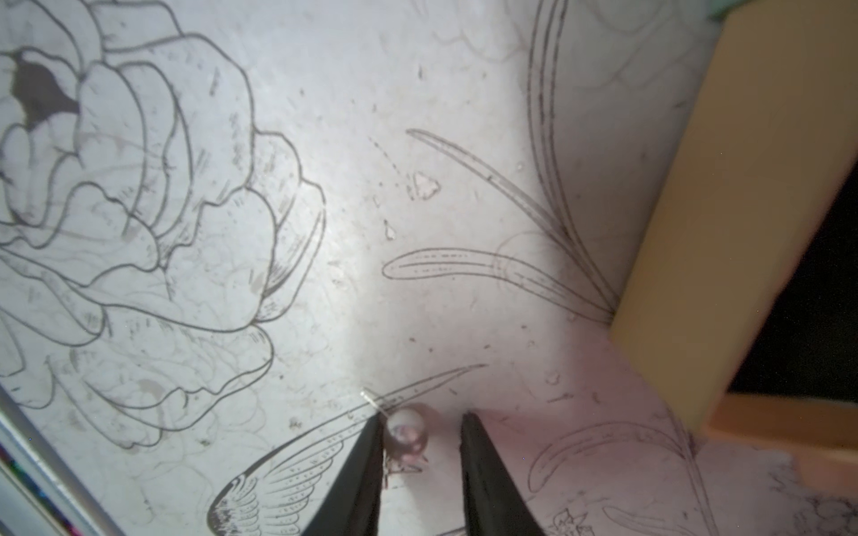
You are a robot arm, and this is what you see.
Say the move that gets the fingers lined up with the pearl earring @ (407, 432). Roughly is fine. Say it as you would aloud.
left by five millimetres, up by one millimetre
